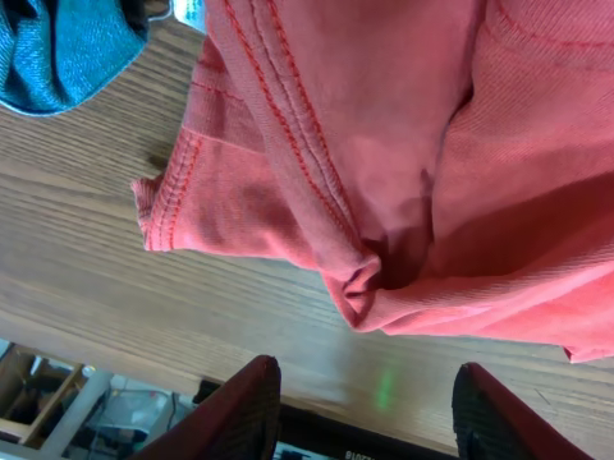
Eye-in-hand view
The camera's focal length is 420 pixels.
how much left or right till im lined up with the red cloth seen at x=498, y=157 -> Right by 1.4 inches.
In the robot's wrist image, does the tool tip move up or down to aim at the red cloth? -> Up.
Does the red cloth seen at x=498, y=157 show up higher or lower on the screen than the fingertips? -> Higher.
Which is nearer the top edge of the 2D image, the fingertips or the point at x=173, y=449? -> The fingertips.
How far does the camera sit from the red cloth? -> Approximately 4.4 inches.
